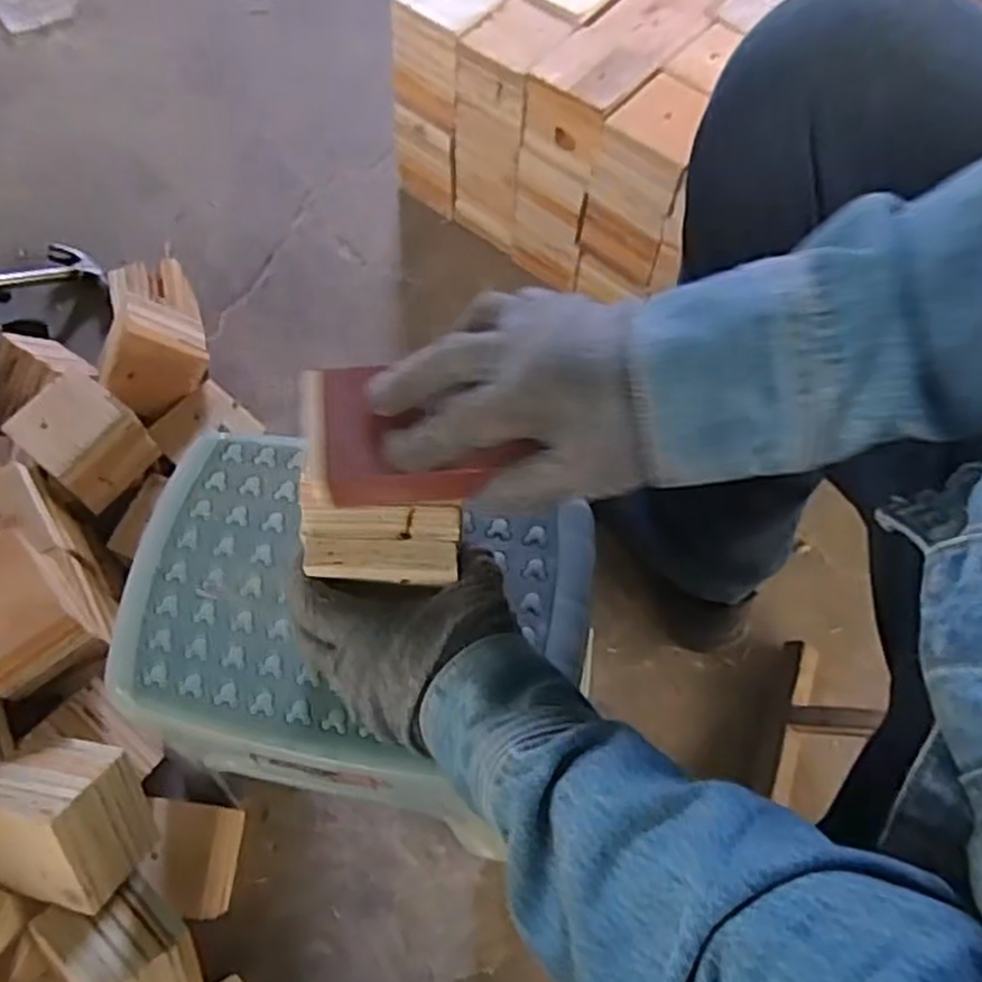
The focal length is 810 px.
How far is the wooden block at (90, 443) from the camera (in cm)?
79.9
